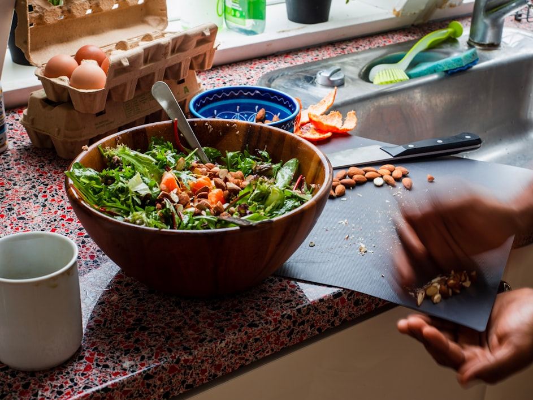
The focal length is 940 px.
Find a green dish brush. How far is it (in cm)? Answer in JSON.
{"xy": [420, 46], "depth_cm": 168.8}
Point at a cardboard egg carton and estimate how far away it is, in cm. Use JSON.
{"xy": [99, 124], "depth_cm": 121.4}
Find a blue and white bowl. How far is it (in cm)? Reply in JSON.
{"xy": [246, 105], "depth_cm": 133.6}
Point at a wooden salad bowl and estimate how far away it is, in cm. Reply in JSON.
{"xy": [217, 245], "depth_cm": 93.8}
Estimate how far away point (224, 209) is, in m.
1.01
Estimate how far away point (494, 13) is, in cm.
167.1
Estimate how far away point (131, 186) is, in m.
1.01
